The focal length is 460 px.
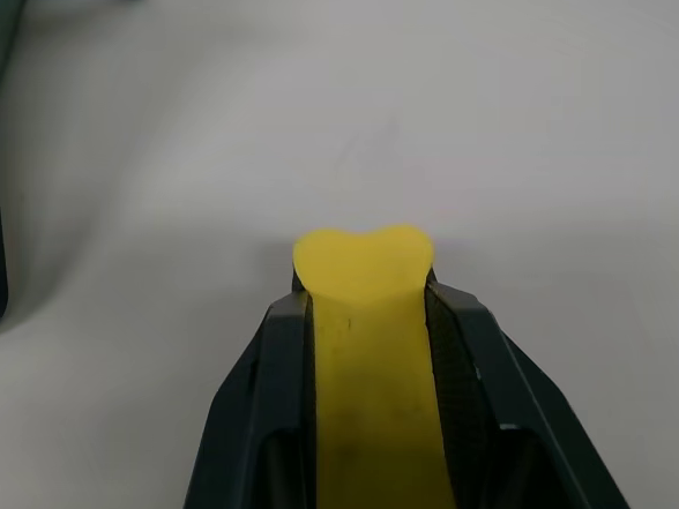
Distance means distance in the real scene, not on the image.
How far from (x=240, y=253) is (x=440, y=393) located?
0.07 m

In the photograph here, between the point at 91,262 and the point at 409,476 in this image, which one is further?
the point at 91,262

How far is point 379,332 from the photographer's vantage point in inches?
3.58

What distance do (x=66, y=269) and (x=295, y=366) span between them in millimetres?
94

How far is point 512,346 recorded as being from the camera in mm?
73

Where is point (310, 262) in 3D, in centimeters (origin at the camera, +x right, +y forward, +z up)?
(-0.6, 9.9, -0.2)

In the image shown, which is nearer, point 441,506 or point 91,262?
point 441,506

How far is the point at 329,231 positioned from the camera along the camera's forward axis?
0.341 feet

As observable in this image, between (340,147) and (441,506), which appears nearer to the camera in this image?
(441,506)

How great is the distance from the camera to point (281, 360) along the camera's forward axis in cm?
6.7

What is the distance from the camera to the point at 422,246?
10.2cm

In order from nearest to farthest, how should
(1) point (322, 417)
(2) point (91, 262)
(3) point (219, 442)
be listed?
(3) point (219, 442) < (1) point (322, 417) < (2) point (91, 262)

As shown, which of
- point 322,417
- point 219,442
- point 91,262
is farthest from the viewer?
point 91,262

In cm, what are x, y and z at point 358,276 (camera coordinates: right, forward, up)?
(0.4, 9.7, -0.5)

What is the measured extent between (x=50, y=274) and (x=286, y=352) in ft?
0.31

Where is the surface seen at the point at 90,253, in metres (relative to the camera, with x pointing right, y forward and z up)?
(-0.072, 0.129, 0.000)

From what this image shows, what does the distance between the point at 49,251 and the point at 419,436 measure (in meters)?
0.11

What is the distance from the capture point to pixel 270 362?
0.220ft

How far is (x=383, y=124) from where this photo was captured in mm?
163

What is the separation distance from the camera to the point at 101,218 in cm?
13.4

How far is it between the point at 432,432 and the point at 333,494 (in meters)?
0.02

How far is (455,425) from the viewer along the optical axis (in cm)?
7.3

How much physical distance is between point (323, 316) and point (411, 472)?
0.03m
